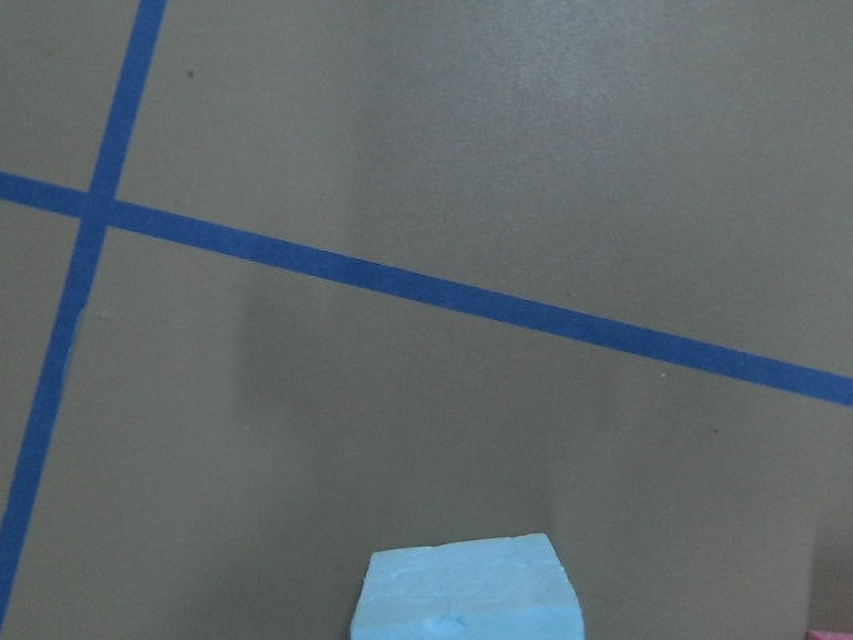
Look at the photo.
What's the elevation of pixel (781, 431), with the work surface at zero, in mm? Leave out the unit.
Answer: 0
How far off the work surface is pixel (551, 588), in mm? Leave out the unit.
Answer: 44
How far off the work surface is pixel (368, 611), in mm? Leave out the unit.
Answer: 47
